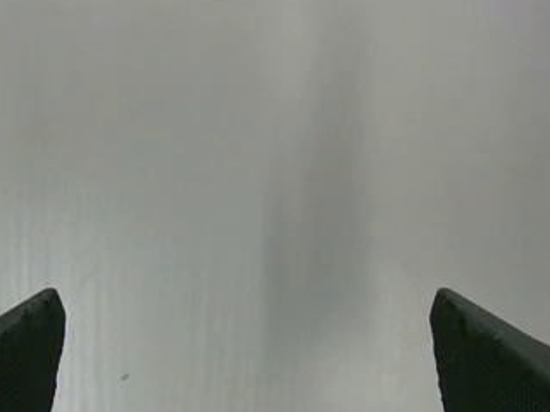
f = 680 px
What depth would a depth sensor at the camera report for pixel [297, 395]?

About 26.8 centimeters

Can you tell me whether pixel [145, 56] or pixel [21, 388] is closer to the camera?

Pixel [21, 388]

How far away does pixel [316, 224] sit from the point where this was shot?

About 27.0 centimeters

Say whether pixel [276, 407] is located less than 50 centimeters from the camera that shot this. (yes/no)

Yes

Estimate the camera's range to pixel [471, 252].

About 27.0 centimeters

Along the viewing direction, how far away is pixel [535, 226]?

About 27.0 centimeters

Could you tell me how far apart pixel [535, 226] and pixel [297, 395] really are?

About 11.6 centimeters

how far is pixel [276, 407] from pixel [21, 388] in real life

About 16.2 centimeters

